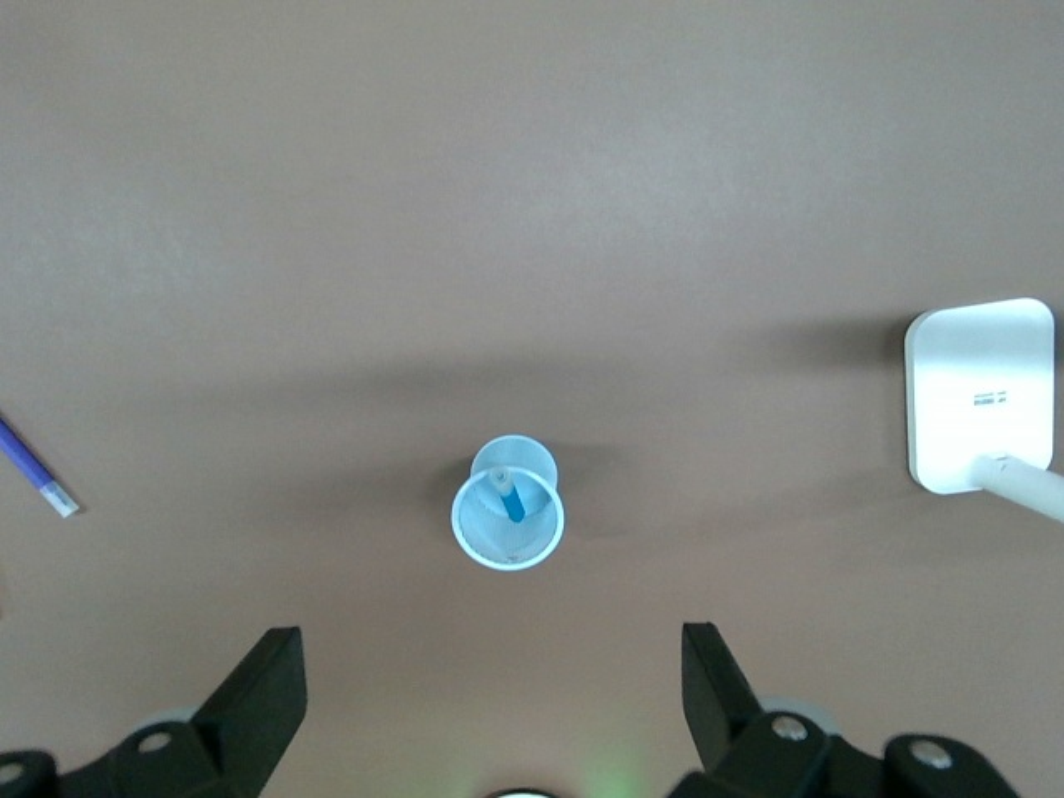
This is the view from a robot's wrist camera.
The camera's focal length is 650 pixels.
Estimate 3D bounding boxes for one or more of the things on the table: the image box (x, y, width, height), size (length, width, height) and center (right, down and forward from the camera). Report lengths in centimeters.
white lamp base: [904, 299, 150, 195], [16.4, 12.2, 2.2], [39.2, 0.0, 56.2] cm
light blue plastic cup: [452, 436, 113, 136], [9.1, 8.9, 9.8], [-1.7, 8.8, 56.2] cm

